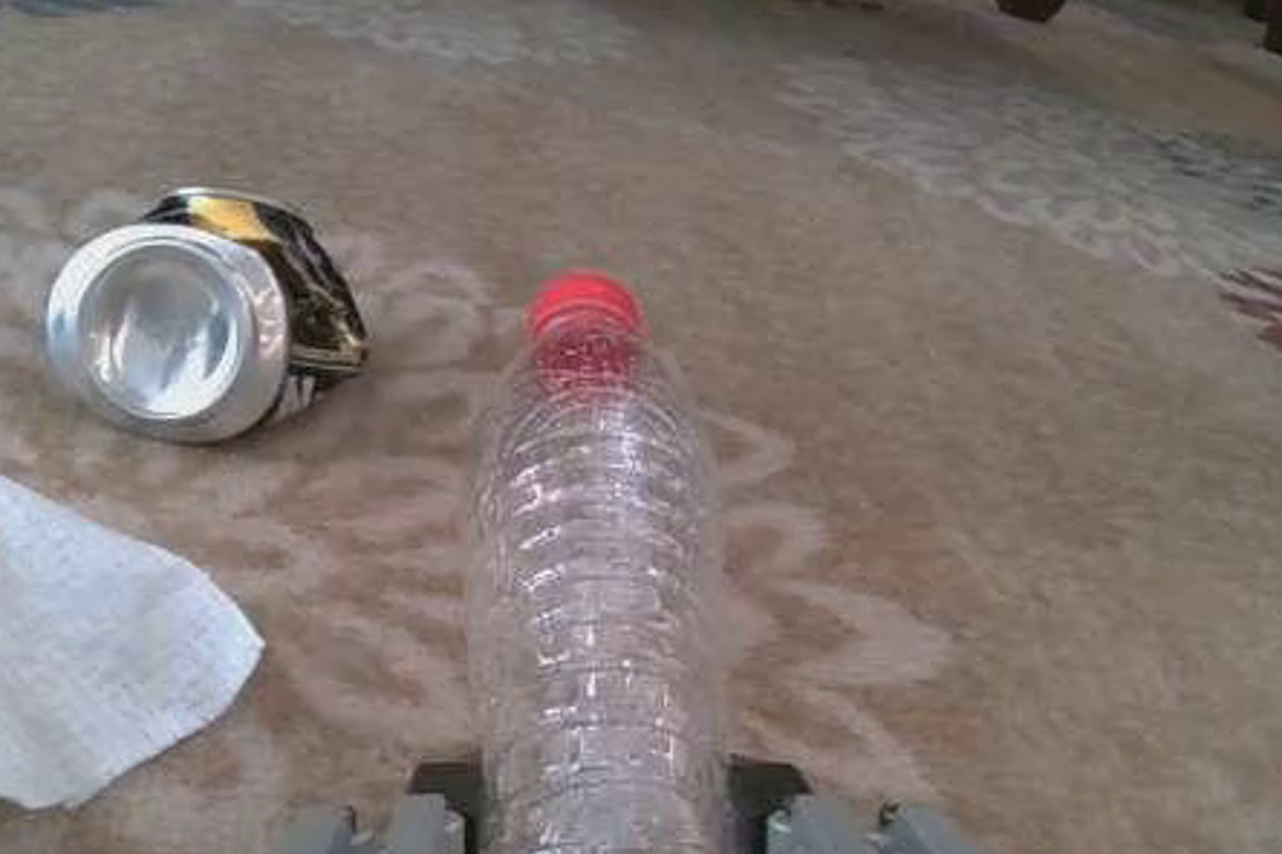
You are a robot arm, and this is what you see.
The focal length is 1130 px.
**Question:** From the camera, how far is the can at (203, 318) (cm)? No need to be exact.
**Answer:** 31

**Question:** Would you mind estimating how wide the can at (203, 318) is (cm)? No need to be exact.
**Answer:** 6

